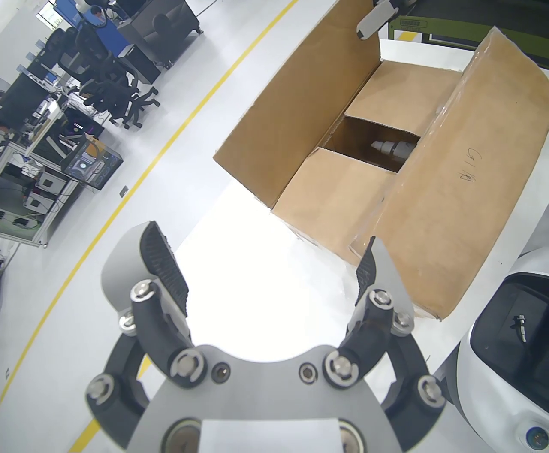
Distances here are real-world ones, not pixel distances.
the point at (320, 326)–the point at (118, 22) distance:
4.44 meters
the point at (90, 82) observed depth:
2.25 meters
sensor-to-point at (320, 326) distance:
0.38 meters
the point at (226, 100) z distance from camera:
1.92 meters
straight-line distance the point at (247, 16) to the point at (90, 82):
2.06 meters
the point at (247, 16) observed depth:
2.36 meters
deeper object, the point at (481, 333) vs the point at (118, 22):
the point at (118, 22)
